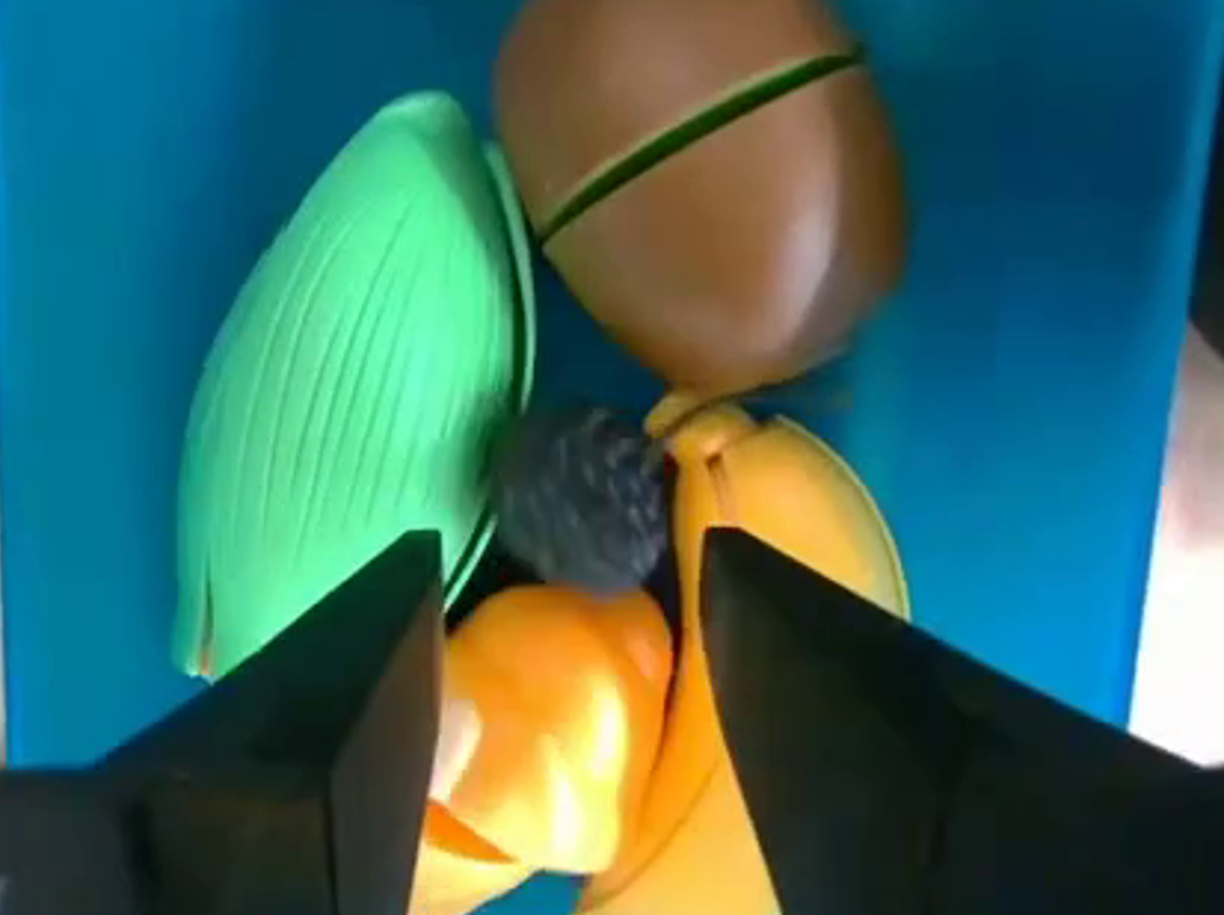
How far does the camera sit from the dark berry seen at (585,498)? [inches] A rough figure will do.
About 5 inches from the camera.
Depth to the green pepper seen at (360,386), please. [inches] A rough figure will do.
5 inches, roughly.
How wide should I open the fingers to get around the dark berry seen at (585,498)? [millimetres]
Close to 25 millimetres.
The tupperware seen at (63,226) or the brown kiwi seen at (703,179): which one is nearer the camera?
That's the brown kiwi.
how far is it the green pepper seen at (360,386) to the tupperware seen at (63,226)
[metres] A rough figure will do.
That's roughly 0.08 metres.
